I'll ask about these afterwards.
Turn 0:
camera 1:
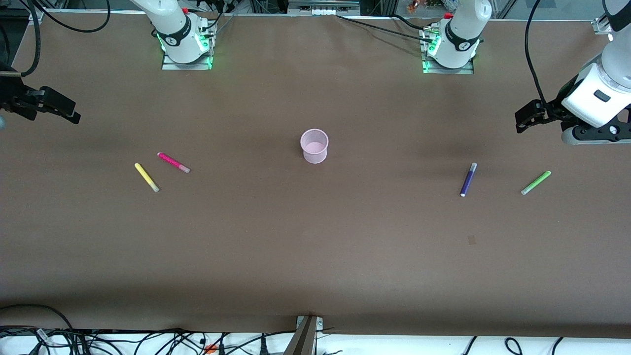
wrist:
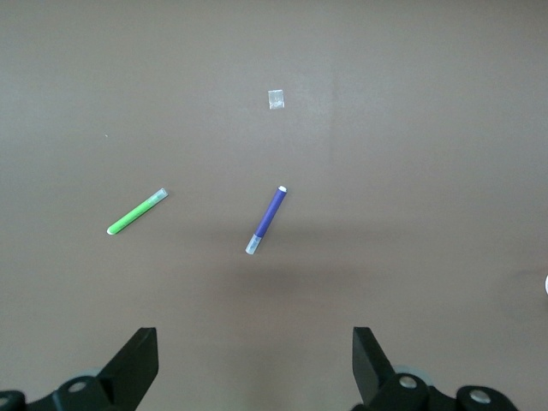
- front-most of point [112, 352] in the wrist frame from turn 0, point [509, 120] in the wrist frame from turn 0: Point [509, 120] in the wrist frame from turn 0.
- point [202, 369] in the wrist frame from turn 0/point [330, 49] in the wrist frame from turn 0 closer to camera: Point [330, 49] in the wrist frame from turn 0.
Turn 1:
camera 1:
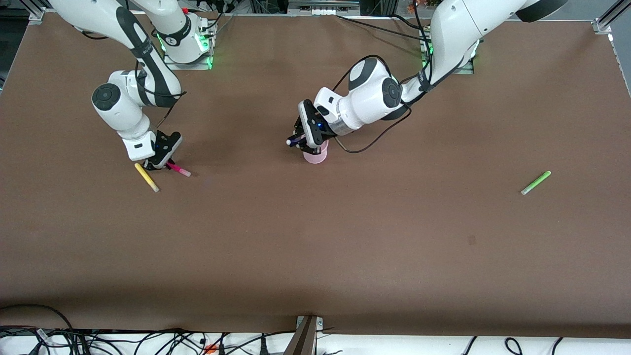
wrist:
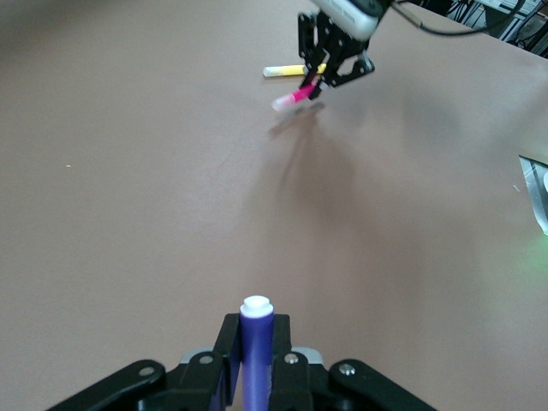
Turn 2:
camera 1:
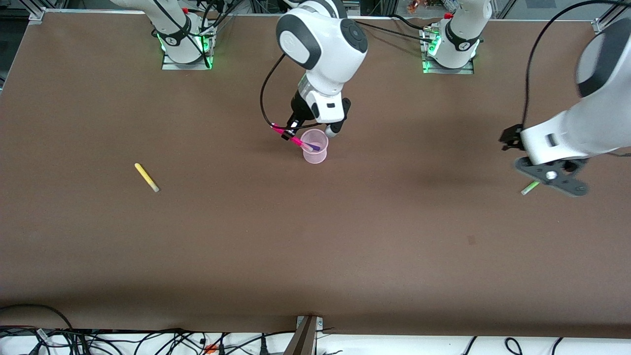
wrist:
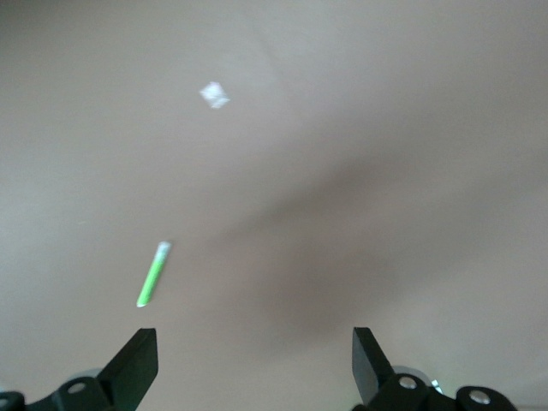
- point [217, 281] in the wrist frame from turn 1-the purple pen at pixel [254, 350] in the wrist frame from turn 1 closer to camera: The purple pen at pixel [254, 350] in the wrist frame from turn 1.
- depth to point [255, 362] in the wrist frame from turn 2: 0.620 meters.
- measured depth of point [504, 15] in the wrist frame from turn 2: 0.429 meters.
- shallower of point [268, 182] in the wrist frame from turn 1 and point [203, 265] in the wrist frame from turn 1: Point [203, 265] in the wrist frame from turn 1.
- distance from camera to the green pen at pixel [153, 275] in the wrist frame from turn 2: 0.563 meters.
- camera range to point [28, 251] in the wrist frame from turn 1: 0.304 meters.
